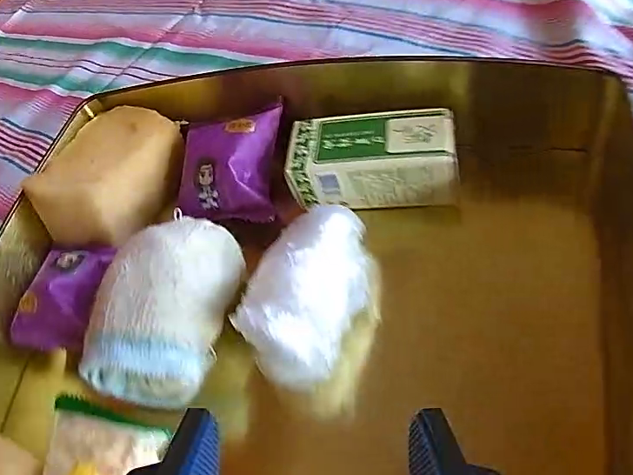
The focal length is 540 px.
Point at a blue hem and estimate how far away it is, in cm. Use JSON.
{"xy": [163, 315], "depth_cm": 18.9}
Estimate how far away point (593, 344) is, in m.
0.181
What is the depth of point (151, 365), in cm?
18.2
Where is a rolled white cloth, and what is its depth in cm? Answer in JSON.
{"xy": [311, 293], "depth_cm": 18.6}
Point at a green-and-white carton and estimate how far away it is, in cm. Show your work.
Location: (371, 158)
Opposite edges: (285, 166), (457, 156)
Apparent span = √((457 − 285)² + (166 − 156)²) = 172 px
Physical span ≈ 7.1 cm
Depth = focal length × physical span / apparent span = 540 × 7.1 / 172 = 22.3 cm
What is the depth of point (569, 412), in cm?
17.2
